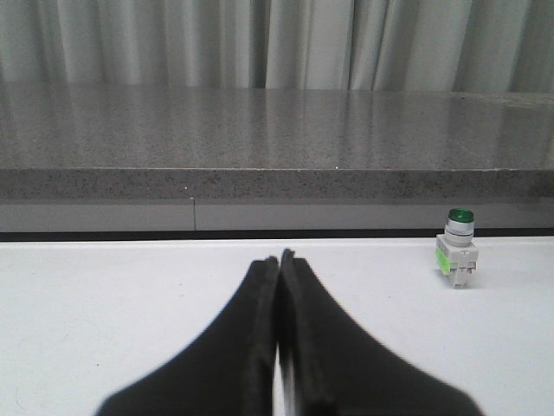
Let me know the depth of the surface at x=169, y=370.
66 mm

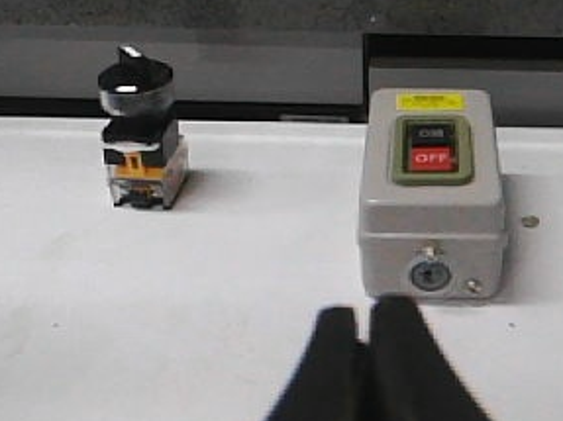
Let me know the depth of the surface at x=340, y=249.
441 mm

